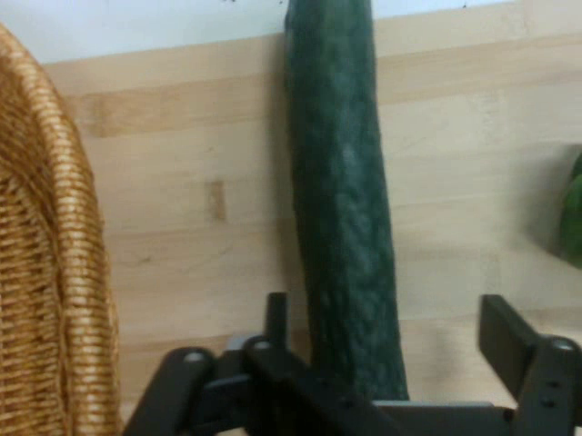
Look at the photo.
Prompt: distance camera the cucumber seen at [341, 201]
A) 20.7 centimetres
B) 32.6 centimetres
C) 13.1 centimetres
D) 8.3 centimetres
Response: A

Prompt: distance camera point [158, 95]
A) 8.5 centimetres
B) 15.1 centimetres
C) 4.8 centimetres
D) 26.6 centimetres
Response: D

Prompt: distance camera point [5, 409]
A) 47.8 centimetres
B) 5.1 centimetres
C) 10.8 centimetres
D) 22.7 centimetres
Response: D

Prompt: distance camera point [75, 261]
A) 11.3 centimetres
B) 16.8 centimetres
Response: B

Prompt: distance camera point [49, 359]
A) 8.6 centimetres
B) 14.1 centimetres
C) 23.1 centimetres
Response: C

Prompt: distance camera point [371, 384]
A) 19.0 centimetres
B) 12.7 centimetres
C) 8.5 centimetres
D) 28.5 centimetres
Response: A

